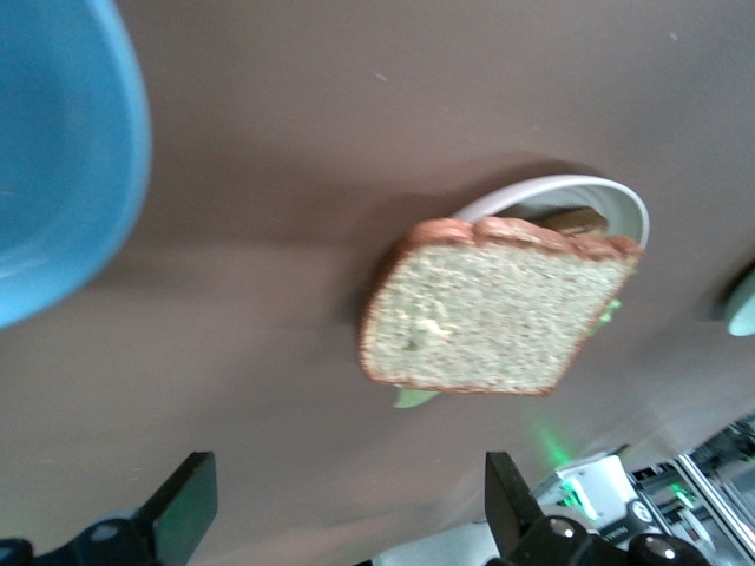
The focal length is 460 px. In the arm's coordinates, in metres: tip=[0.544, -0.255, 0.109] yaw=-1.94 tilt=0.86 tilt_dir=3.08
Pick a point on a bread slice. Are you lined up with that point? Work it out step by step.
Bread slice: pixel (484, 307)
Spot straight below the gripper: (280, 245)
Offset right in the picture: about 0.093 m
Offset up in the picture: about -0.033 m
Picture right, in the arm's axes = (cos(yaw), sin(yaw)) = (cos(-1.94), sin(-1.94)) = (-0.361, -0.933)
Picture up, in the arm's axes = (-sin(yaw), cos(yaw)) = (0.933, -0.361)
Move = offset right * picture right + offset up * picture up = 0.093 * (-0.361, -0.933) + (-0.033) * (0.933, -0.361) = (-0.064, -0.075) m
Target = tip + move = (0.544, -0.255) + (-0.064, -0.075) = (0.480, -0.330) m
Length of the move = sqrt((-0.064)^2 + (-0.075)^2) = 0.099 m
Lined up (within 0.02 m)? 0.099 >= 0.02, so no
